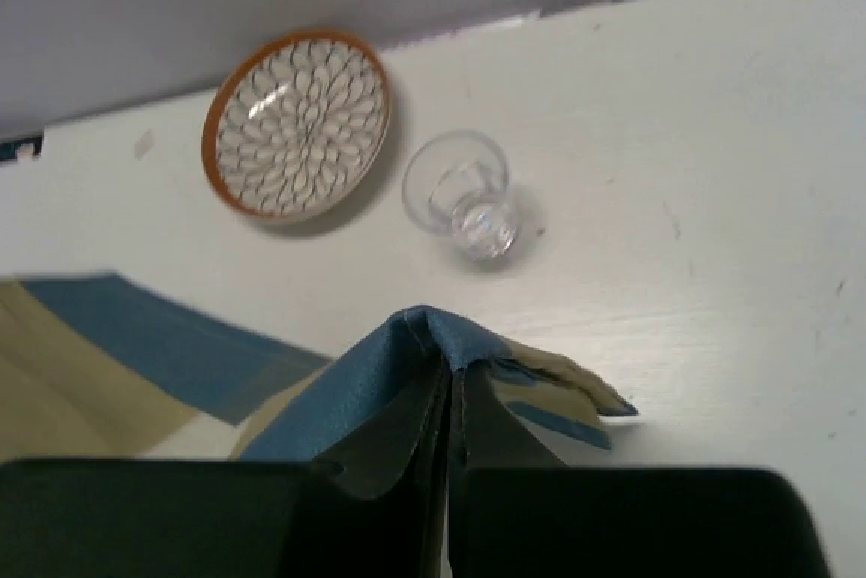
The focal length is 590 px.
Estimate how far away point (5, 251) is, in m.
0.675
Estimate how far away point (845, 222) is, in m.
0.447
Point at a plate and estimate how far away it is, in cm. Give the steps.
Location: (294, 128)
Opposite edges: (224, 200), (372, 51)
Apparent span = sqrt((372 - 224)^2 + (200 - 51)^2) = 210 px
Actual span: about 20.6 cm
Depth = focal length * actual span / apparent span = 590 * 20.6 / 210 = 57.9 cm
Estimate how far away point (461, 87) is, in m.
0.570
